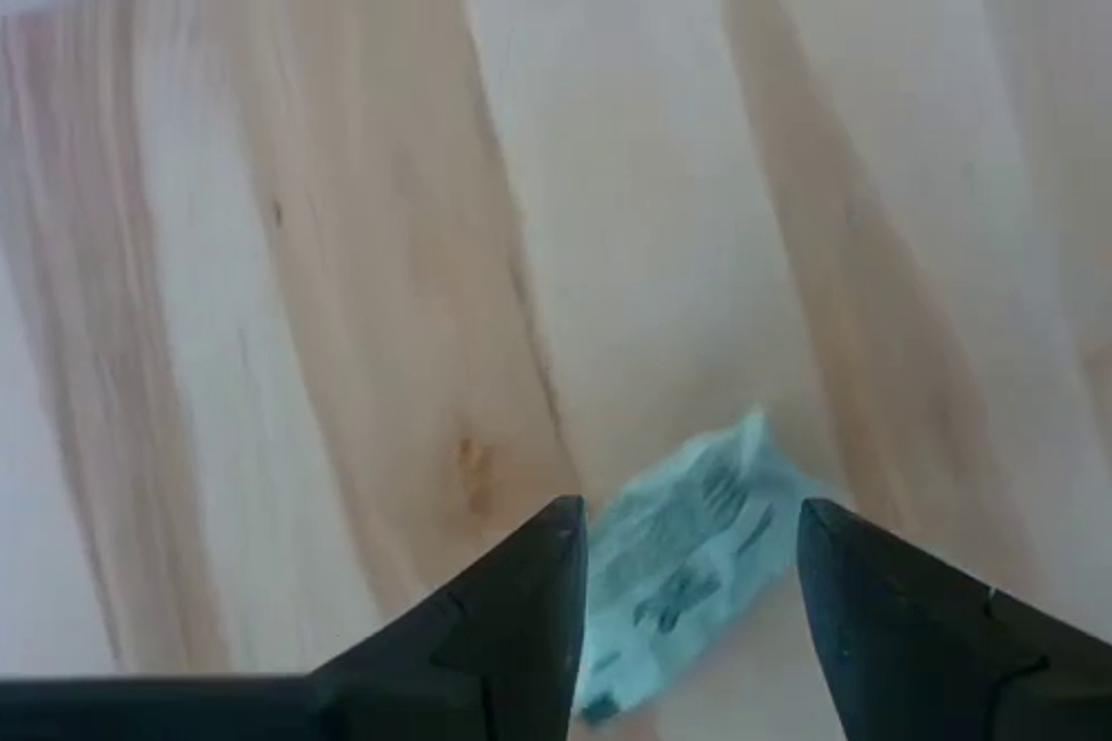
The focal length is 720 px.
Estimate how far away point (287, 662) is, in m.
0.125
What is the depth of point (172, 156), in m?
0.125
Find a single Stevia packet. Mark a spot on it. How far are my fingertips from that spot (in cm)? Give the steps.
Where the fingertips would meet: pixel (696, 530), depth ≈ 11.0 cm
Single Stevia packet: pixel (680, 564), depth ≈ 11.8 cm
Ahead = object depth − fingertip depth = 11.8 − 11.0 = 0.8 cm
Right of the fingertips ≈ -0.2 cm
Down from the fingertips ≈ 0.7 cm
Distance = √(ahead² + right² + down²) = √(0.8² + (-0.2)² + 0.7²) = 1.1 cm
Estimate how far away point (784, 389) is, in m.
0.129
